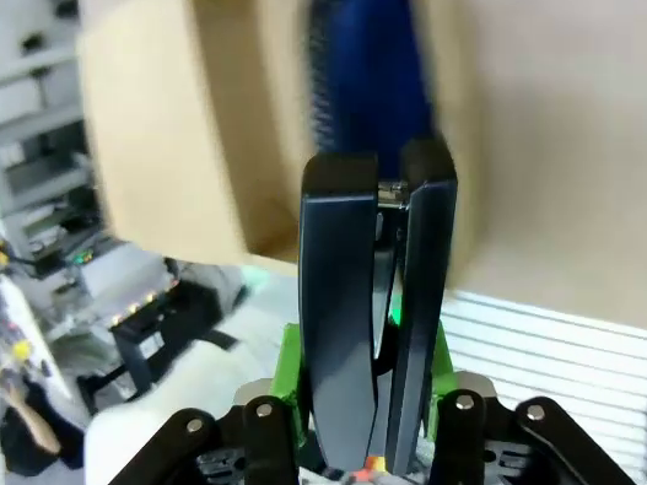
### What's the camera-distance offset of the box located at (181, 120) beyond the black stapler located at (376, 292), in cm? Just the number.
23.2

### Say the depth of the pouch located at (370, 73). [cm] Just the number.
25.6

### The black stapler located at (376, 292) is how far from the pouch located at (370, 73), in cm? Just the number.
18.2

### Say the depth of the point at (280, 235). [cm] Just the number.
41.4

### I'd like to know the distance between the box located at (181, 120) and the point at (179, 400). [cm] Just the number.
29.3

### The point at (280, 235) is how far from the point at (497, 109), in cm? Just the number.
22.1

